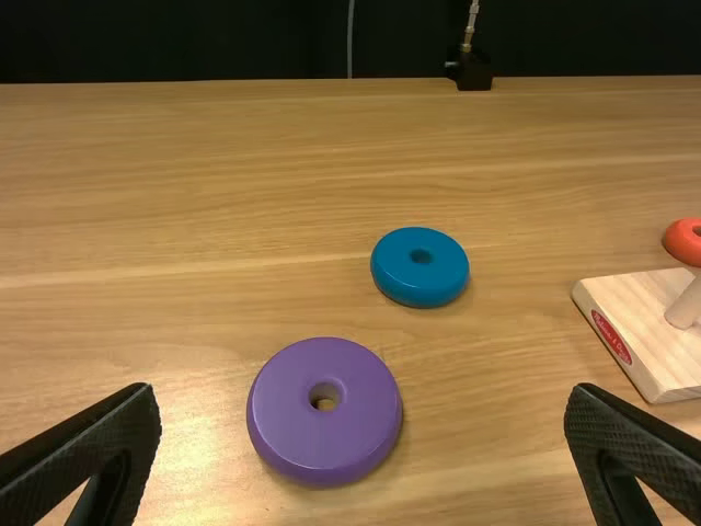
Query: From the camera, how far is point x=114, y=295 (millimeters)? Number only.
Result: 279
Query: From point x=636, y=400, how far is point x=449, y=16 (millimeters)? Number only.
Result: 523
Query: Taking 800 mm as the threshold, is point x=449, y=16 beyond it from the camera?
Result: No.
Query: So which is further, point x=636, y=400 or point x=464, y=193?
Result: point x=464, y=193
